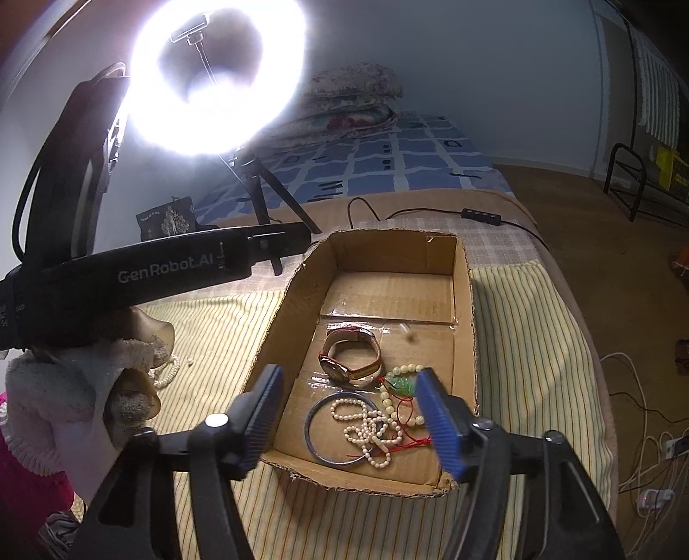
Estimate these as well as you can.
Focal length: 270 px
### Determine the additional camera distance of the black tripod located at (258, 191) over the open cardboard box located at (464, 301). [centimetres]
12.1 centimeters

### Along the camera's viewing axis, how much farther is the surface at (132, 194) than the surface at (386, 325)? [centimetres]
27.9 centimeters

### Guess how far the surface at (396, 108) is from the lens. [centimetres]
83.5 centimeters

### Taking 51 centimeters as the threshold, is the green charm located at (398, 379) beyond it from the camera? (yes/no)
no

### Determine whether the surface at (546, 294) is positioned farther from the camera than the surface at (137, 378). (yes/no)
yes

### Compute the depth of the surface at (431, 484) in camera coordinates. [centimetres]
16.8 centimeters

